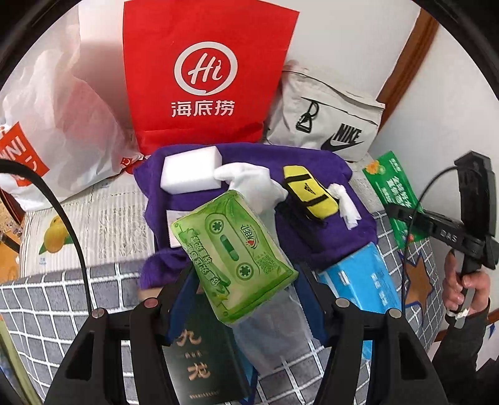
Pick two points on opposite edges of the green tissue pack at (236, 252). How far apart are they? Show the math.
Physical span ~ 4.8 cm
Edge pixels: (198, 276), (269, 233)
Span in the image = sqrt((269 - 198)**2 + (276 - 233)**2) = 83 px
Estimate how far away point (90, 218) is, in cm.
21.7
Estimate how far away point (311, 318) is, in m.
0.073
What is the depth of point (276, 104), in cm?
31.2
